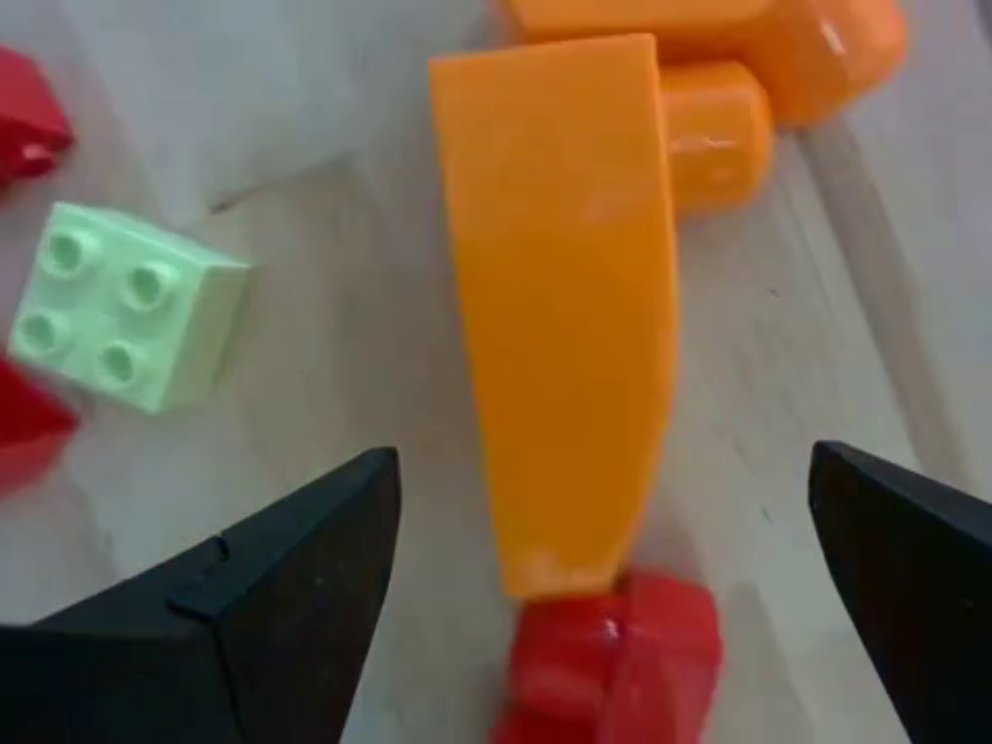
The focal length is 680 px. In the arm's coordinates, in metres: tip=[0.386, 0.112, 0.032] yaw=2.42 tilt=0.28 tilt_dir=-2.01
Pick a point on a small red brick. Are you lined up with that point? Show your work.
Small red brick: at (612, 658)
Going straight down, the gripper lands at: (622, 473)
Offset right in the image ≈ -0.001 m
Offset up in the image ≈ -0.037 m
Image right, in the arm's axes = (cos(yaw), sin(yaw)) = (cos(2.42), sin(2.42)) = (-0.751, 0.661)
Image up, in the arm's axes = (-sin(yaw), cos(yaw)) = (-0.661, -0.751)
Move = offset right × image right + offset up × image up = -0.001 × (-0.751, 0.661) + (-0.037) × (-0.661, -0.751) = (0.025, 0.027) m
Target = tip + move = (0.386, 0.112) + (0.025, 0.027) = (0.411, 0.139) m
Length of the move = √(0.025² + 0.027²) = 0.037 m
Lined up (within 0.02 m)? 0.037 ≥ 0.02, so no
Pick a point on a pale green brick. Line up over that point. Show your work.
Pale green brick: at (122, 306)
Going straight down, the gripper lands at: (622, 473)
Offset right in the image ≈ -0.095 m
Offset up in the image ≈ 0.029 m
Image right, in the arm's axes = (cos(yaw), sin(yaw)) = (cos(2.42), sin(2.42)) = (-0.751, 0.661)
Image up, in the arm's axes = (-sin(yaw), cos(yaw)) = (-0.661, -0.751)
Move = offset right × image right + offset up × image up = -0.095 × (-0.751, 0.661) + 0.029 × (-0.661, -0.751) = (0.052, -0.085) m
Target = tip + move = (0.386, 0.112) + (0.052, -0.085) = (0.438, 0.027) m
Length of the move = √(0.052² + (-0.085)²) = 0.100 m
Lined up before moving (within 0.02 m)? 0.100 ≥ 0.02, so no
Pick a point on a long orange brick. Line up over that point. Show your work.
Long orange brick: at (567, 311)
Going straight down, the gripper lands at: (622, 473)
Offset right in the image ≈ -0.009 m
Offset up in the image ≈ 0.029 m
Image right, in the arm's axes = (cos(yaw), sin(yaw)) = (cos(2.42), sin(2.42)) = (-0.751, 0.661)
Image up, in the arm's axes = (-sin(yaw), cos(yaw)) = (-0.661, -0.751)
Move = offset right × image right + offset up × image up = -0.009 × (-0.751, 0.661) + 0.029 × (-0.661, -0.751) = (-0.012, -0.028) m
Target = tip + move = (0.386, 0.112) + (-0.012, -0.028) = (0.374, 0.084) m
Length of the move = √((-0.012)² + (-0.028)²) = 0.030 m
Lined up before moving (within 0.02 m)? 0.030 ≥ 0.02, so no
